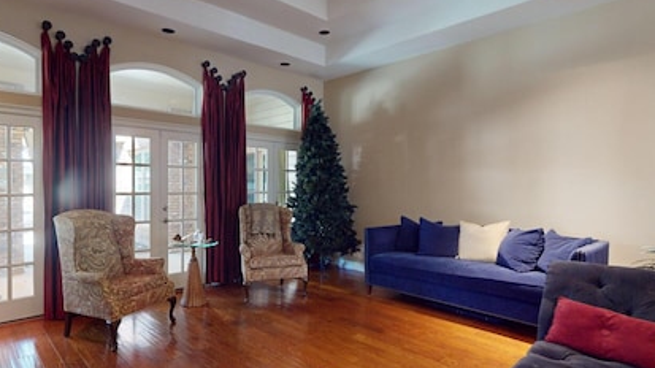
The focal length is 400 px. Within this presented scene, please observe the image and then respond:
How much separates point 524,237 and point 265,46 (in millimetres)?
3668

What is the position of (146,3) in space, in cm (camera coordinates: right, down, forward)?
(-183, -181, 386)

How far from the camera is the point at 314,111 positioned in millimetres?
5822

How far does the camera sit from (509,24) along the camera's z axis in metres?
4.56

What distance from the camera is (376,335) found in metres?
3.55

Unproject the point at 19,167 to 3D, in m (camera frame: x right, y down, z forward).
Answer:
(-2.97, -0.16, 3.58)

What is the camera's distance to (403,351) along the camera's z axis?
3244 millimetres

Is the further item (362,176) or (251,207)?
(362,176)

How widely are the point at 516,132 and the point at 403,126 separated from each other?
148 centimetres

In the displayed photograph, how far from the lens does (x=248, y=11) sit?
4.58 m

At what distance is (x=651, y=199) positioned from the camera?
12.8ft

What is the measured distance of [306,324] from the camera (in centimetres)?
377

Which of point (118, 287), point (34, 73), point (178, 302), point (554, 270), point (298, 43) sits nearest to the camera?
point (554, 270)

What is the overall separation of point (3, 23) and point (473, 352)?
16.5 ft

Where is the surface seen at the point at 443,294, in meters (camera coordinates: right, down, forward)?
(1.17, 1.14, 4.23)

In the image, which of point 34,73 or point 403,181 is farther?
point 403,181

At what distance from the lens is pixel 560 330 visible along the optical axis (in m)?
2.21

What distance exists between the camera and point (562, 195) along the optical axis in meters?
4.38

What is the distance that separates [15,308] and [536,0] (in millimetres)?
5781

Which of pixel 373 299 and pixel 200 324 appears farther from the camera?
pixel 373 299

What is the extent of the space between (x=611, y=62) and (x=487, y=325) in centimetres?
280

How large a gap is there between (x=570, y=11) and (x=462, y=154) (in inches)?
70.8

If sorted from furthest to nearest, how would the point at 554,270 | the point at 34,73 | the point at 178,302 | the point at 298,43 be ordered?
the point at 298,43
the point at 178,302
the point at 34,73
the point at 554,270
